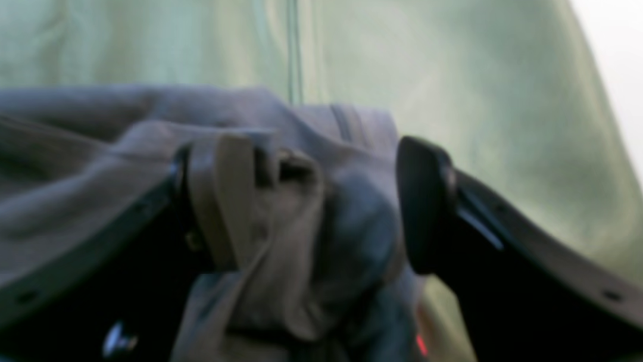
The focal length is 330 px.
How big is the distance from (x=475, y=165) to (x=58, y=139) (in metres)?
0.189

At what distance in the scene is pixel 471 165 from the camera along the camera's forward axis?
0.578 ft

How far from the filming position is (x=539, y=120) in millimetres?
183

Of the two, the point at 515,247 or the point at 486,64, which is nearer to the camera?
the point at 515,247

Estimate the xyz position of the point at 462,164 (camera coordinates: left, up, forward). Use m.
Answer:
(-0.076, 0.009, 0.176)

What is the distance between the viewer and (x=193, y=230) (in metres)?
0.083

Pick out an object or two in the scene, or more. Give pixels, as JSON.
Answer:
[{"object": "bunched grey cotton t-shirt", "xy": [275, 230]}]

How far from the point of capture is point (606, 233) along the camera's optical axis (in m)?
0.167

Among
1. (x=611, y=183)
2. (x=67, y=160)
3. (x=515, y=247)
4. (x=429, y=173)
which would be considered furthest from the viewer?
(x=611, y=183)

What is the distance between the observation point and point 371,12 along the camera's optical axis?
0.669 ft

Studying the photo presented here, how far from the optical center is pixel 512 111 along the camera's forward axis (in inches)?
7.28

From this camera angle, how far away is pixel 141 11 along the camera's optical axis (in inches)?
7.64

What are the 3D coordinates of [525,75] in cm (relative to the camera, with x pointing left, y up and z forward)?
(-11.9, 6.1, 18.9)

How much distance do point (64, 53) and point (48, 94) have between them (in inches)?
3.23

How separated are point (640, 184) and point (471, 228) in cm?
18.1

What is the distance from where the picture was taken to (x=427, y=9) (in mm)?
205

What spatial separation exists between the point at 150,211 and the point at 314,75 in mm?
137
